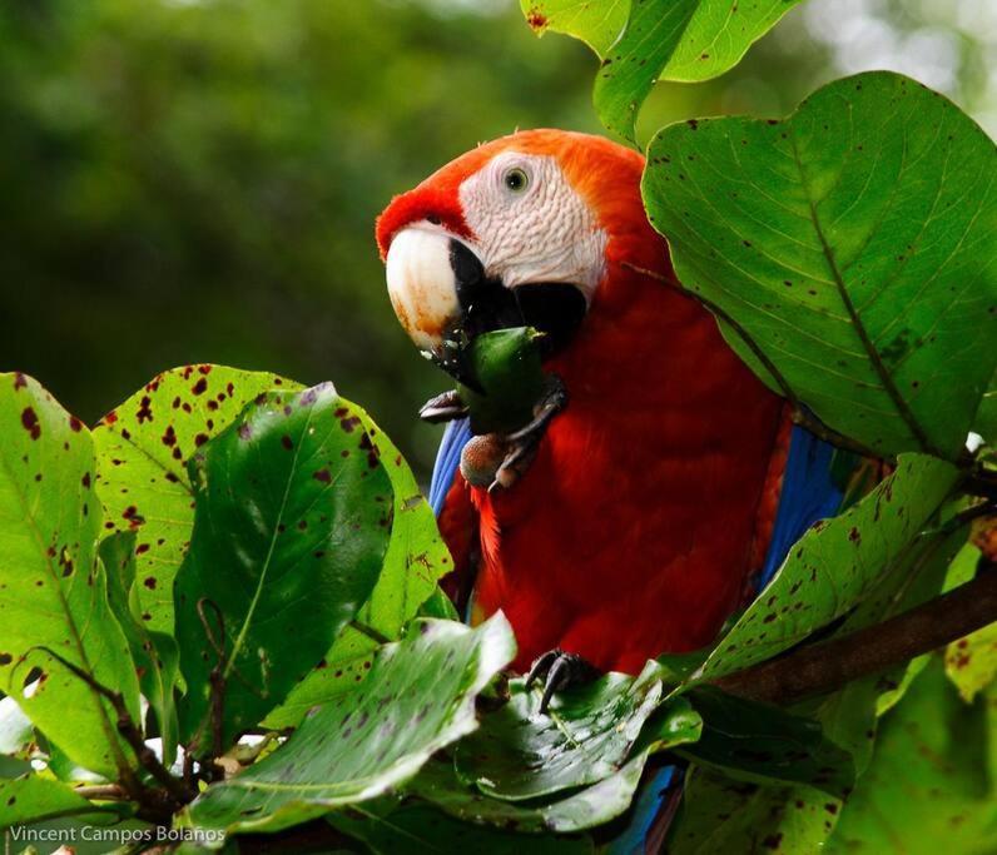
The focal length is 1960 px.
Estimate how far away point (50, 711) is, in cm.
74.8
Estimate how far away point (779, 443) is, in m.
1.154
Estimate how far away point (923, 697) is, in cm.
98.7
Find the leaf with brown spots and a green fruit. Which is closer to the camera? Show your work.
Leaf with brown spots: pixel (846, 252), depth ≈ 80.0 cm
Green fruit: pixel (504, 379), depth ≈ 92.4 cm
Comparison: 80.0 < 92.4
Closer: leaf with brown spots
